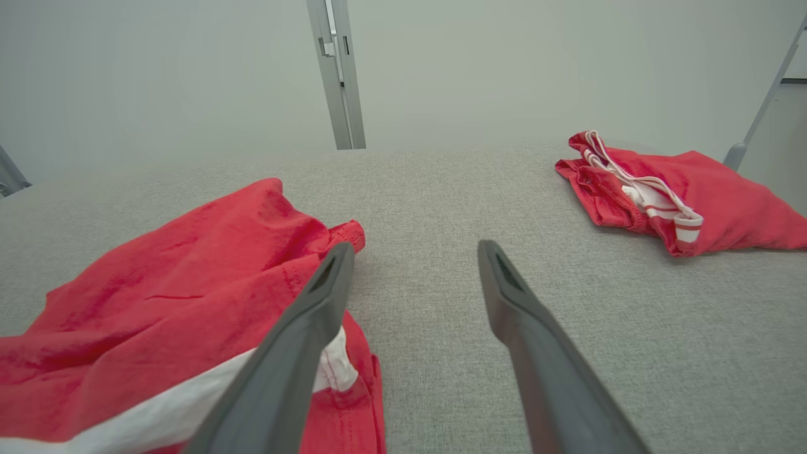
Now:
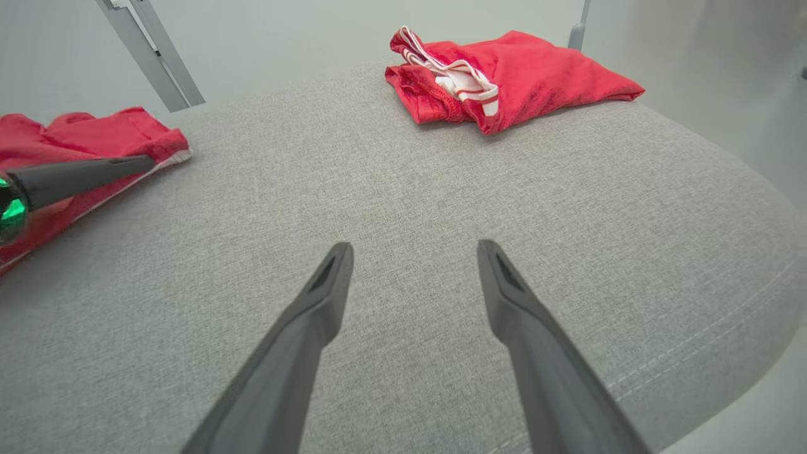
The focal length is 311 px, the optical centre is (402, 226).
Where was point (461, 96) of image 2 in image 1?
[650, 211]
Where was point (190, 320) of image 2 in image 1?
[381, 349]
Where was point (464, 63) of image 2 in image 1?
[657, 180]
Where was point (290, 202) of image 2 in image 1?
[470, 267]
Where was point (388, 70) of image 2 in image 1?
[561, 162]
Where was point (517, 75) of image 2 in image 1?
[709, 204]
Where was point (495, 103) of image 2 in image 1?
[696, 232]
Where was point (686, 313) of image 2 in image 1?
out of view
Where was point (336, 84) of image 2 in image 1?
[505, 162]
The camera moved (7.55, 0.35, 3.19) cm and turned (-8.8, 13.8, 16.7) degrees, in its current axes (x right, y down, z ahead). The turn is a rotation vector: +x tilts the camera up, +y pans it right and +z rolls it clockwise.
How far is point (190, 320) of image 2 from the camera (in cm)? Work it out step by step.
In image 1: (381, 349)
Lens distortion: small
Without the rotation = (381, 349) rotated by (8.8, -13.8, -16.7) degrees = (337, 312)
Shift in x = 337 - 190 = 147 px
Pixels from centre = 337 - 402 = -65 px
Depth = (focal length * move right - pixels from centre * move ahead) / shift = (311 * 7.55 - (-65) * 3.19) / 147 = (2348.05 - (-207.35)) / 147 = 2555.4 / 147 = 17.4 cm
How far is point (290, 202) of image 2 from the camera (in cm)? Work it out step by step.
In image 1: (470, 267)
Lens distortion: small
Without the rotation = (470, 267) rotated by (8.8, -13.8, -16.7) degrees = (397, 209)
Shift in x = 397 - 290 = 107 px
Pixels from centre = 397 - 402 = -5 px
Depth = (focal length * move right - pixels from centre * move ahead) / shift = (311 * 7.55 - (-5) * 3.19) / 107 = (2348.05 - (-15.95)) / 107 = 2364 / 107 = 22.1 cm
